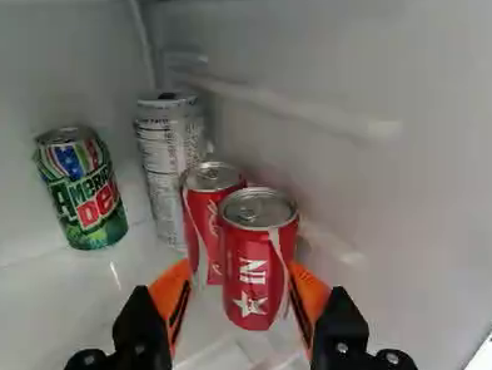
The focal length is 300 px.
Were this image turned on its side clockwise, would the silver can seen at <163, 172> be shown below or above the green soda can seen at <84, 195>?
below
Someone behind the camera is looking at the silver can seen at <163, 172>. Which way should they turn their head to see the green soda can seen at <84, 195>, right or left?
left
